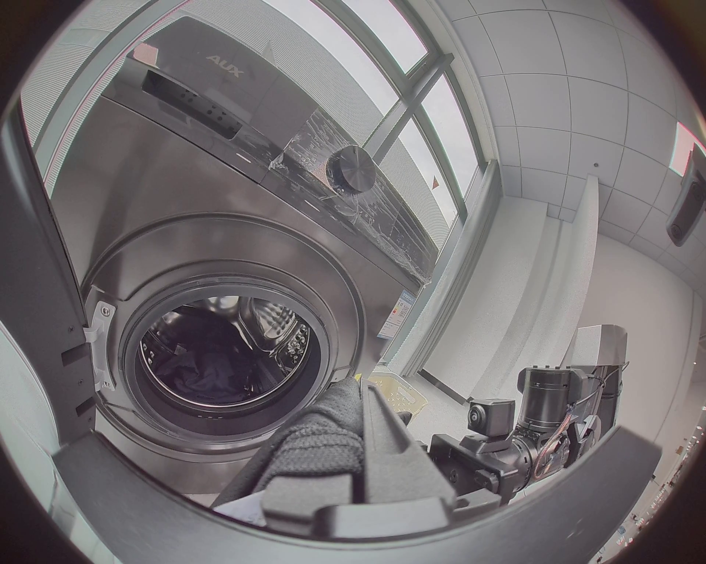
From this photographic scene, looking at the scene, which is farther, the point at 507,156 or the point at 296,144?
the point at 507,156

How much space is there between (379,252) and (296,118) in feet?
0.69

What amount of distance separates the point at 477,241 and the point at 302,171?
2.37 m

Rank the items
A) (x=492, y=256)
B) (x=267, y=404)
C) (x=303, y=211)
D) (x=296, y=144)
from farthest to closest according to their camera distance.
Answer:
(x=492, y=256), (x=267, y=404), (x=303, y=211), (x=296, y=144)

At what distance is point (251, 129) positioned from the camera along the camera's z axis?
135 mm

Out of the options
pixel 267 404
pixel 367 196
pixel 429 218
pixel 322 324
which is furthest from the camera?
pixel 429 218

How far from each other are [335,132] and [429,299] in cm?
188.4

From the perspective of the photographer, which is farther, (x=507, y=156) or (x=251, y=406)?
(x=507, y=156)

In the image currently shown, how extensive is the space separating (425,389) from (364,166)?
2.24m

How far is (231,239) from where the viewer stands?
17.6 cm

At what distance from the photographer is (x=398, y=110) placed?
981mm

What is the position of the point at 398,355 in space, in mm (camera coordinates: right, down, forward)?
(476, 777, 1876)

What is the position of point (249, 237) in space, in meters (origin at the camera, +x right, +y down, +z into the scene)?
(-0.110, -0.047, 0.187)

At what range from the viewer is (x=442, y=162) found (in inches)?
55.28

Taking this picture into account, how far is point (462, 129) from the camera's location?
1.49 meters

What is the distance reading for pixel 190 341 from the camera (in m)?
0.41

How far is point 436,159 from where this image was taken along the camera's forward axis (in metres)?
1.37

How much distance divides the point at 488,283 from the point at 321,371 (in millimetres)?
2432

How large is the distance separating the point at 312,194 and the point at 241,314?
0.42m

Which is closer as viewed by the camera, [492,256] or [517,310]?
[517,310]

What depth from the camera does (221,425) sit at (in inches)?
10.23

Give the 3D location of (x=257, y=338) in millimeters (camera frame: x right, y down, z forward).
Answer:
(-294, 178, 540)

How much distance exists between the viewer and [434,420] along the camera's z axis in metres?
1.31
